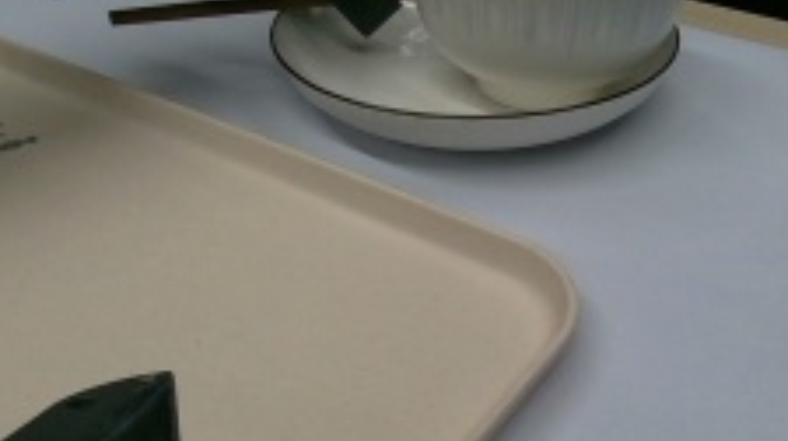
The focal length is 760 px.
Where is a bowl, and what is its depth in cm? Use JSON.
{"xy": [551, 15], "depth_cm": 27.0}
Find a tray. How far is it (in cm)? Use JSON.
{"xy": [19, 239], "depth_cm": 26.9}
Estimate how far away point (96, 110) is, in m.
0.335
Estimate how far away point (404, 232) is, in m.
0.268
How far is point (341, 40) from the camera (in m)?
0.362
